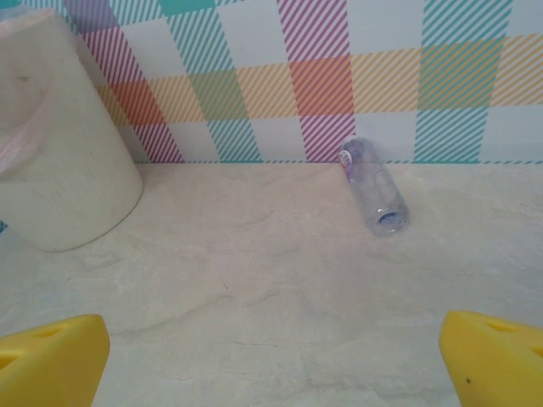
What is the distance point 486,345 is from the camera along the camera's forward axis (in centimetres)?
7.4

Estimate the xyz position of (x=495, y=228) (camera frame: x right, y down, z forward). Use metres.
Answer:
(0.270, 0.028, 0.392)

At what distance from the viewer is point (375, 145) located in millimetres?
529

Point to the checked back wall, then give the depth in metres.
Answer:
(322,85), 0.488 metres

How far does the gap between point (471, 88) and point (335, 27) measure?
7.59 inches

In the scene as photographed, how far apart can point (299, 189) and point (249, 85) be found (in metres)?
0.18

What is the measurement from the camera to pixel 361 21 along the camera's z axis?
16.30 inches

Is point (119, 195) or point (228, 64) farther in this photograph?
point (119, 195)

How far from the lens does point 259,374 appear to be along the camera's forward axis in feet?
1.10

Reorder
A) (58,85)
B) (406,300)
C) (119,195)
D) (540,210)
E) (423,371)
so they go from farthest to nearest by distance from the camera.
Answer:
1. (119,195)
2. (58,85)
3. (540,210)
4. (406,300)
5. (423,371)

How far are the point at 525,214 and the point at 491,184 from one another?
0.201ft

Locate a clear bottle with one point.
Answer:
(377, 191)

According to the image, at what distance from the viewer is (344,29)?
0.43 meters

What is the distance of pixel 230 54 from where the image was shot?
49.9 centimetres

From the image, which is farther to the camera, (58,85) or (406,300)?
(58,85)

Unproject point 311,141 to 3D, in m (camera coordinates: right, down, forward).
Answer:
(0.074, -0.107, 0.560)

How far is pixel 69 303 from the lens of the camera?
18.18 inches

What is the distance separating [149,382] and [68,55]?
43.1 centimetres

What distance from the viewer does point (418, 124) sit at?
483 mm
